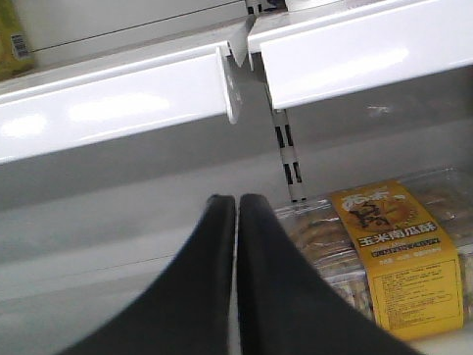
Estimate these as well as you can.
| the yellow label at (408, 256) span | 149 millimetres. |
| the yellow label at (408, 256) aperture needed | 71 millimetres. |
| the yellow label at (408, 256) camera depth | 378 millimetres. |
